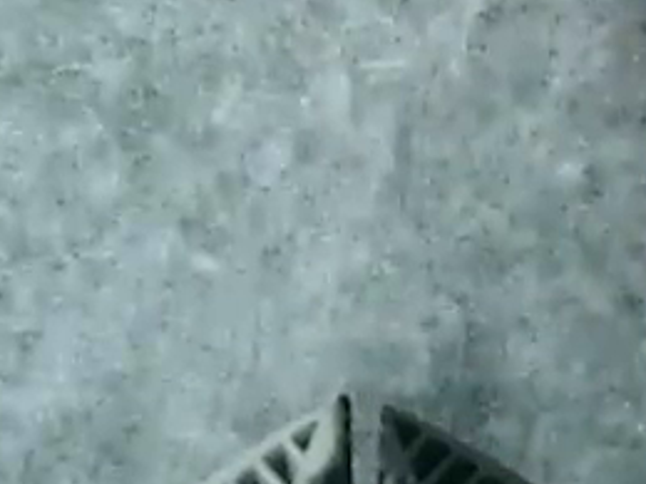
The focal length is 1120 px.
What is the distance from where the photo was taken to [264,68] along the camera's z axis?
0.153 meters

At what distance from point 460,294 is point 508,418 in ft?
0.057

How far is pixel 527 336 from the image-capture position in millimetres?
144

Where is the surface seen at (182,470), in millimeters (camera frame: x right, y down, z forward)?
(-17, 28, 139)

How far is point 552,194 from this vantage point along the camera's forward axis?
0.149 m

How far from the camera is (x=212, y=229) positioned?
0.148 meters

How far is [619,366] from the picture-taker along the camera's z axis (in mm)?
143

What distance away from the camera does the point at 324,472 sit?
4.58 inches

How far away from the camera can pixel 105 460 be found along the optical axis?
0.460 feet

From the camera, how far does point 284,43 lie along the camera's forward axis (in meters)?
0.154

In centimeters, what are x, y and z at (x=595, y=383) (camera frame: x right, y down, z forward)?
(3.6, 1.9, 14.3)

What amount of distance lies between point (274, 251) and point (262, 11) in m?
0.033

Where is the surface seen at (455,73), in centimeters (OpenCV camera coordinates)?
(1.8, -2.3, 15.3)

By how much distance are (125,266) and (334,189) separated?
0.028m

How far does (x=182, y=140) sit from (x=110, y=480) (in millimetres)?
44

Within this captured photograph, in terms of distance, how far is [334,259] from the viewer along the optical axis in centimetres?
14.7

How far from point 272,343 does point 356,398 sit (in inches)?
0.50
